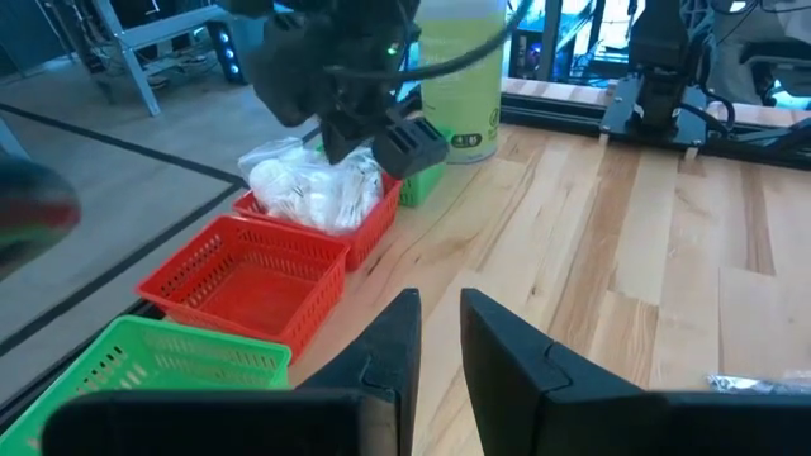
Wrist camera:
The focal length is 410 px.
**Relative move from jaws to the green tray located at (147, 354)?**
Move the gripper 8.6 inches left, 5.8 inches down and 6.9 inches forward.

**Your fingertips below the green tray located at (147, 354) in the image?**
No.

